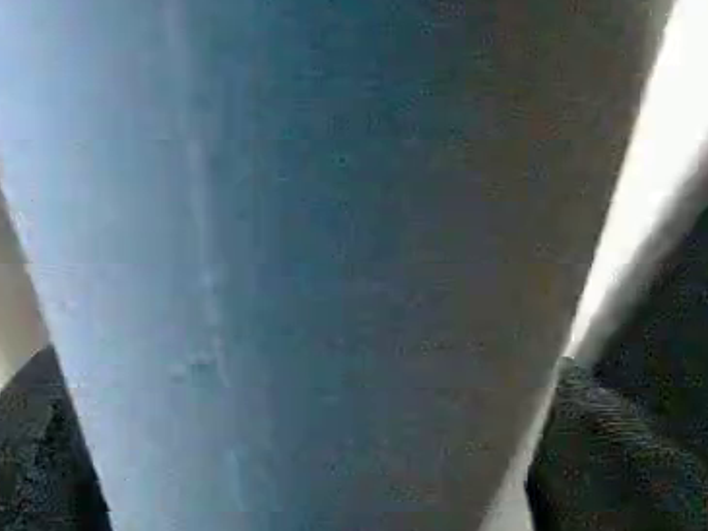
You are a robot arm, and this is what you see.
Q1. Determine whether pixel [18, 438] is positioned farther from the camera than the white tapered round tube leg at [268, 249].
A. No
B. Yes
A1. B

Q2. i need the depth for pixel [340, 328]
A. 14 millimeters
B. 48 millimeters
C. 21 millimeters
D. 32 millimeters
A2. B

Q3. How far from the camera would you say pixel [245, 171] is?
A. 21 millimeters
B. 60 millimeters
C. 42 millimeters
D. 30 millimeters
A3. C

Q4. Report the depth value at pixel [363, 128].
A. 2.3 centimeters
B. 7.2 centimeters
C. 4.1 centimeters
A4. C

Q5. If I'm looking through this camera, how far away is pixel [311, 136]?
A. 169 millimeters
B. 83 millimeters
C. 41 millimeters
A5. C

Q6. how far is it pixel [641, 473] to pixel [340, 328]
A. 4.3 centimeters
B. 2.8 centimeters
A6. A

